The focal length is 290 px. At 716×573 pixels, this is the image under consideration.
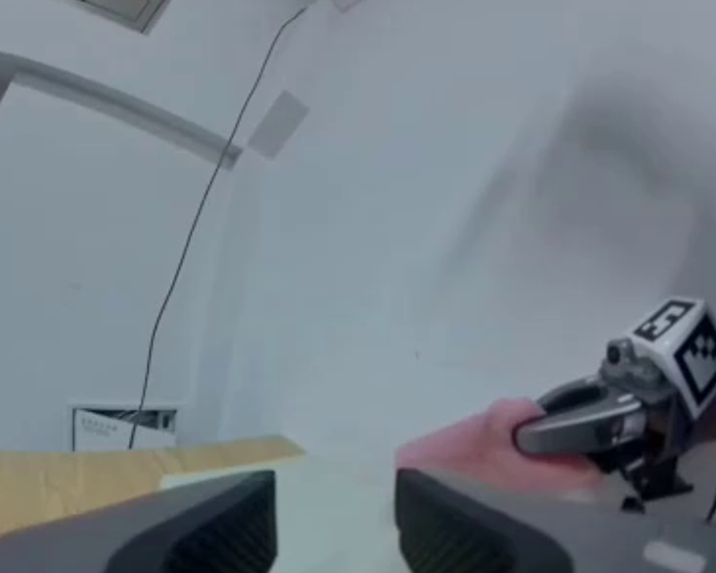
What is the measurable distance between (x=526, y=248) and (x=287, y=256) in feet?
1.761

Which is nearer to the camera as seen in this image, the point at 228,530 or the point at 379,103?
the point at 228,530

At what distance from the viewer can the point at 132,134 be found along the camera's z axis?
61.7cm

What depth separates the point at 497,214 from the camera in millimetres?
434

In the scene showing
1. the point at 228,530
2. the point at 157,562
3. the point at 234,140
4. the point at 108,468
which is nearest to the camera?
the point at 157,562

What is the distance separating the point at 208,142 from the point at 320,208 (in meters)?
0.423

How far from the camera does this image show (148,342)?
661 mm

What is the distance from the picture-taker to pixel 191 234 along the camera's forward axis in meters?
0.735

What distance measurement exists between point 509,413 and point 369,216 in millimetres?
456

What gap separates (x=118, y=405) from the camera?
594 millimetres

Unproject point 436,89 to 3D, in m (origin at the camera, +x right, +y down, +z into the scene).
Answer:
(0.166, -0.412, 0.565)

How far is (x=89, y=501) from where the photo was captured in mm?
214

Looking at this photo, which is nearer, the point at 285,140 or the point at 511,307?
the point at 511,307

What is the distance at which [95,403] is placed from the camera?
55.0 cm

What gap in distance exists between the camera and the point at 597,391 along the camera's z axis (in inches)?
8.59

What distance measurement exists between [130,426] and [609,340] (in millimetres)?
947

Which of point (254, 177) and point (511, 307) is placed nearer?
point (511, 307)

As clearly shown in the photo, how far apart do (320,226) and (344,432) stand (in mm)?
449

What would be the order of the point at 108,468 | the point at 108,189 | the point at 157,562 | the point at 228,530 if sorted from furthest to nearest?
the point at 108,189 → the point at 108,468 → the point at 228,530 → the point at 157,562

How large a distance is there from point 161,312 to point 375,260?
54.1 cm

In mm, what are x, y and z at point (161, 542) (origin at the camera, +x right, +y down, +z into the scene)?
(-39, 50, 38)

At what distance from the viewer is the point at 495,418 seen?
8.84 inches

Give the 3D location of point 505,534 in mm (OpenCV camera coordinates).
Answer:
(30, 48, 44)
